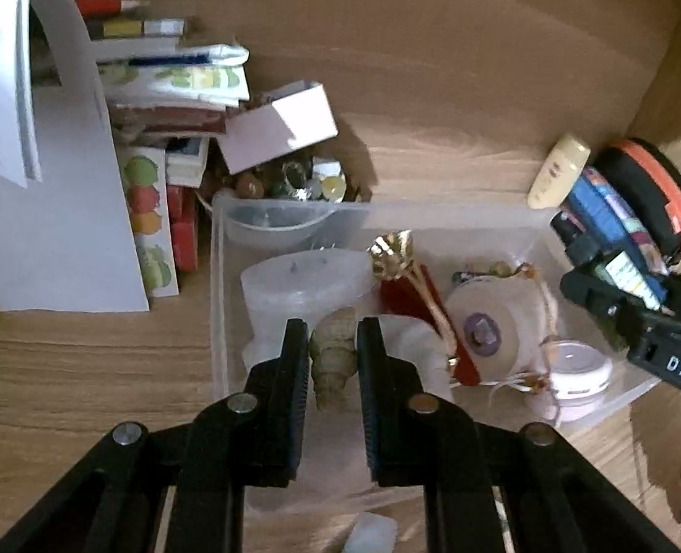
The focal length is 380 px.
Could you estimate how far the spot at (244, 251) is from the camera? Use a full sentence. In camera coordinates, the spot at (244, 251) has a depth of 23.2 cm.
Estimate depth: the spot at (273, 244). Use a full sentence. The range from the camera to the spot at (273, 244) is 23.4 cm.
Find the distance between the spot at (23, 340) and the camera. Use a full sentence. The distance between the lens and the spot at (23, 340) is 18.2 cm.
